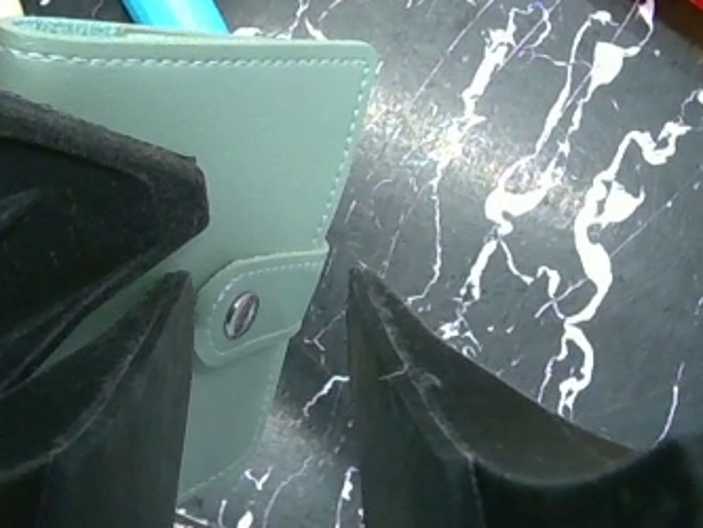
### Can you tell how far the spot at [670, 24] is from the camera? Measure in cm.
I'd estimate 36.5 cm.

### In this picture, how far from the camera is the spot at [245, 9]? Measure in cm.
Approximately 34.3 cm.

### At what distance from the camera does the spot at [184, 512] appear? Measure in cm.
It's about 36.2 cm away.

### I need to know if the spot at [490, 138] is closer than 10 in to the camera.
Nope.

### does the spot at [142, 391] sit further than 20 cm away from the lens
Nope.

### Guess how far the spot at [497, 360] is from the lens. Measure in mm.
Approximately 371 mm.

